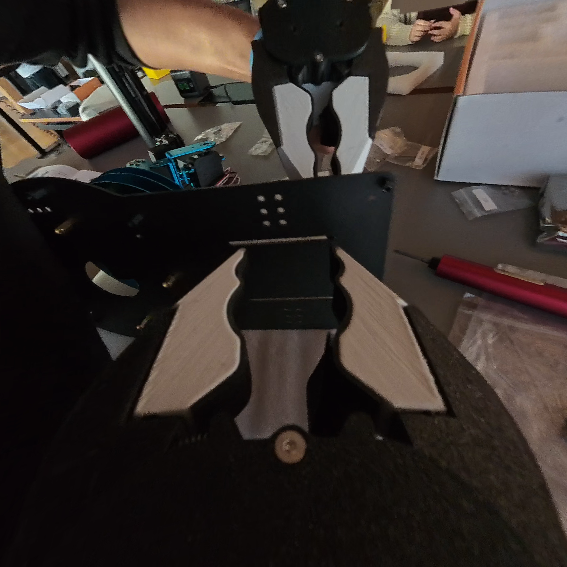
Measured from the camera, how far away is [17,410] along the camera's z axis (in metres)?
0.169

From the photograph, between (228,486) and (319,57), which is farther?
(319,57)

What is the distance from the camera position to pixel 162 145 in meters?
0.406

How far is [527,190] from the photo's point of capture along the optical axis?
0.824ft

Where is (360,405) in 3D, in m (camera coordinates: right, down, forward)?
(0.020, 0.031, 0.069)

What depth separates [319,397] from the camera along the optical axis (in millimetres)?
198

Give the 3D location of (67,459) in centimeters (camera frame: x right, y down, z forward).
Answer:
(-4.3, 3.5, 5.6)

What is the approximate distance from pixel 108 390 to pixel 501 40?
486mm

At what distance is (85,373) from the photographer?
19.9cm

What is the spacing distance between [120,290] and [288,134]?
26.5 cm

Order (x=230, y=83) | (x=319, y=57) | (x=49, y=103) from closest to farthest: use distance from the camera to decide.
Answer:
(x=319, y=57), (x=230, y=83), (x=49, y=103)

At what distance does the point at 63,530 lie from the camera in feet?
0.155

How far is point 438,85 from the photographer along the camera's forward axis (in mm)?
404

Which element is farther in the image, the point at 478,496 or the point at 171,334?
the point at 171,334

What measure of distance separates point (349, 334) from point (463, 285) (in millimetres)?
189

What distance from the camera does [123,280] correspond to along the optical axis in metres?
0.222

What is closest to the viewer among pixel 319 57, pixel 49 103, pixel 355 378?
pixel 355 378

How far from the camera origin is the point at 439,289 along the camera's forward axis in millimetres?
221

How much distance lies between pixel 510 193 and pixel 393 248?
0.432ft

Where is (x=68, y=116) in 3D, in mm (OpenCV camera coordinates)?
(-1845, -1453, 2341)

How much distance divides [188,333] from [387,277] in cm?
20.2

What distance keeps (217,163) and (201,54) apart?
4.72 inches

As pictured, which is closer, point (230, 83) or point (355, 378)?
point (355, 378)
